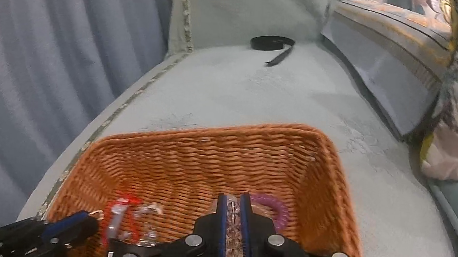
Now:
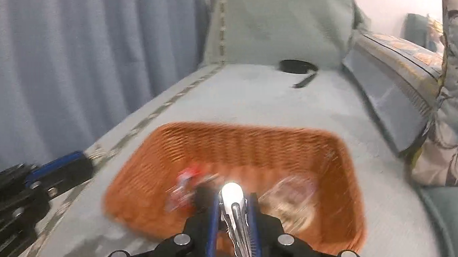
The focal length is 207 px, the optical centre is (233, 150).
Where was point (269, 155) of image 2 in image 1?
[226, 167]
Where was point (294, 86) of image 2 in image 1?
[267, 65]
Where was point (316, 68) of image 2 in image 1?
[292, 41]
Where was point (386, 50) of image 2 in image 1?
[372, 14]
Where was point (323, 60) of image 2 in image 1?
[300, 32]
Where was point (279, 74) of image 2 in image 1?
[251, 53]
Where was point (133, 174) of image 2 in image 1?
[64, 212]
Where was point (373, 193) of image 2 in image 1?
[374, 202]
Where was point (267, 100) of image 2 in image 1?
[233, 85]
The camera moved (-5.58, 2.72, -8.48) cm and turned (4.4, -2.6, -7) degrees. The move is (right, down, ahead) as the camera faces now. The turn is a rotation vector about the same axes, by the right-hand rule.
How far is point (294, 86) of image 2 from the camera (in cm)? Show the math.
Same point in image 1: (267, 65)
Lens distortion: too large to triangulate
Estimated depth: about 64.6 cm
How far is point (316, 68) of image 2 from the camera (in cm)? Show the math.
Same point in image 1: (292, 41)
Lens distortion: too large to triangulate
Estimated depth: about 84.8 cm
